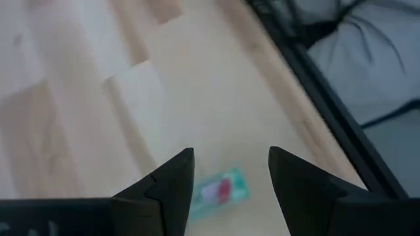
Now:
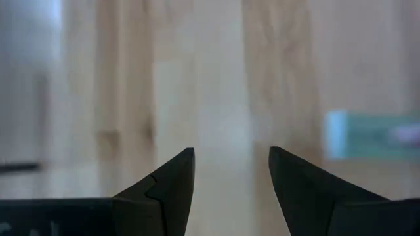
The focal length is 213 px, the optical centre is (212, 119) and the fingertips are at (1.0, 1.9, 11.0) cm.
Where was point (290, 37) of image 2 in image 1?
[51, 150]
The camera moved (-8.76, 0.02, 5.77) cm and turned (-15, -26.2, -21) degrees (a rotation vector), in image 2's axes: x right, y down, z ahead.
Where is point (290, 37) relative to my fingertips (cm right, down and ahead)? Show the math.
In image 1: (51, 150)
Lens distortion: small
Corrected for the turn = (51, 150) rotated by (15, 26.2, 21) degrees = (177, 60)
Disparity in x = 177 - 290 = -113 px
Pixels from centre = 177 - 212 = -35 px
Depth = (focal length * move right - pixels from centre * move ahead) / disparity = (213 * (-8.76) - (-35) * 5.77) / (-113) = (-1865.88 - (-201.95)) / (-113) = -1663.93 / (-113) = 14.7 cm
Right of the camera = (x - centre x) * depth / focal length = (290 - 212) * 14.7 / 213 = 5.4 cm
Down from the camera = (y - centre y) * depth / focal length = (37 - 119) * 14.7 / 213 = -5.7 cm
Offset = (right, down, depth) - fingertips = (5.4, -5.7, 14.7) - (1.0, 1.9, 11.0) = (4.4, -7.6, 3.7) cm
Between the fingers? no
